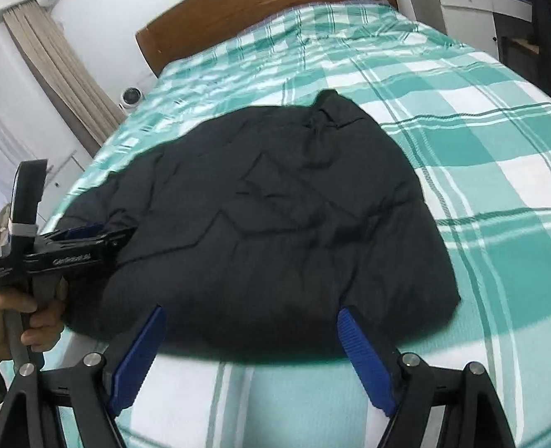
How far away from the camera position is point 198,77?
3.705 ft

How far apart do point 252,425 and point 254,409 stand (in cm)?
1.2

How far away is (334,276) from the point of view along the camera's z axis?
13.9 centimetres

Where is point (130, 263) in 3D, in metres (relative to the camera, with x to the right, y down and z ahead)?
(-0.120, 0.032, 0.188)

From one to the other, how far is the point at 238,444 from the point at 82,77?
106.12 inches

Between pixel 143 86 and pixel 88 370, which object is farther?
pixel 143 86

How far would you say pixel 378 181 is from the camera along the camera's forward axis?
0.170 meters

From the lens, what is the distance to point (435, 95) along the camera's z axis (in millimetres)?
308

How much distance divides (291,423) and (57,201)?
7.444 ft

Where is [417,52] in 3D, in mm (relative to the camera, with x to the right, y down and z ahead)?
(362, -425, 460)

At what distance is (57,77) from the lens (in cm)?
133.2

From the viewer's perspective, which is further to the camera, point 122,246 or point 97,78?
point 97,78

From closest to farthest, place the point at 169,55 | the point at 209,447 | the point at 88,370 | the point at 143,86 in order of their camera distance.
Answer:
1. the point at 88,370
2. the point at 209,447
3. the point at 169,55
4. the point at 143,86

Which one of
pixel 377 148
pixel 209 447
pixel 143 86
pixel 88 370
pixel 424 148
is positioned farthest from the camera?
pixel 143 86

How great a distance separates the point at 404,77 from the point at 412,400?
500 mm

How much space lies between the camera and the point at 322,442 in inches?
4.25

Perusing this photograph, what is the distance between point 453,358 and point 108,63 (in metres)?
2.633

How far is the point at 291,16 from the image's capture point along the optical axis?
1.030 metres

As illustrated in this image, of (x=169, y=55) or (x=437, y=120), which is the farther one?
(x=169, y=55)

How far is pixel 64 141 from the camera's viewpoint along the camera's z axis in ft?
5.413

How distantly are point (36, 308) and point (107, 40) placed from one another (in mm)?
2409

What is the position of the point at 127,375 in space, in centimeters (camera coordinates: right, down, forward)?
(-4.6, 4.8, 6.1)

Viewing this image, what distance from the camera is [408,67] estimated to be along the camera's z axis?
0.403 meters
